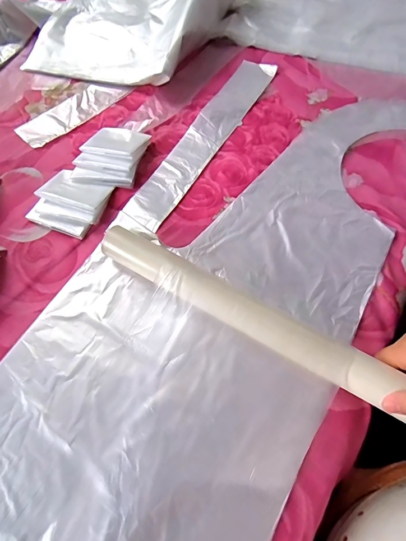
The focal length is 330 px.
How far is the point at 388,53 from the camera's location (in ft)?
1.722

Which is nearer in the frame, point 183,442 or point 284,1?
point 183,442

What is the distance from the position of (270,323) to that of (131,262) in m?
0.166

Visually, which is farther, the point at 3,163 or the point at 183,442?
the point at 3,163

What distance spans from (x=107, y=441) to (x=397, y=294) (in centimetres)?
33.8

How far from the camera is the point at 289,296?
1.215ft

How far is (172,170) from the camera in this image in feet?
1.491

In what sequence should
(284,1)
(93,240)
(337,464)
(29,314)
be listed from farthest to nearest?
(284,1) → (93,240) → (29,314) → (337,464)

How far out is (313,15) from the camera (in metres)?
0.577

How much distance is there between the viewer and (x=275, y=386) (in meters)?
0.321

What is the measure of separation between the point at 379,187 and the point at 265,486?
374mm

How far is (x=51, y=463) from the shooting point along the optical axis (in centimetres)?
30.4

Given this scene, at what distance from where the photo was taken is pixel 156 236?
0.394 metres

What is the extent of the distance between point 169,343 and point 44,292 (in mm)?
163

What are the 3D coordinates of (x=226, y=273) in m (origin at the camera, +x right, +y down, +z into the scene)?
(0.028, 0.004, 0.386)

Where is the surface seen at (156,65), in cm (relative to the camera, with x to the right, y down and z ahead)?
(-7.1, -31.2, 50.0)

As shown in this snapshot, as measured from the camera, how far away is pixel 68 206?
414 mm

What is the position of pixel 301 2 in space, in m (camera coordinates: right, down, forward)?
(0.179, -0.489, 0.599)

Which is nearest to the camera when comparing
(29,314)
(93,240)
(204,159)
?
(29,314)

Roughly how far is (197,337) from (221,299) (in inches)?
1.85

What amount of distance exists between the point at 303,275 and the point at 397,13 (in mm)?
547

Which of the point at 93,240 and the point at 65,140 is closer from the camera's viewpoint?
the point at 93,240

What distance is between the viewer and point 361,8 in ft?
1.888
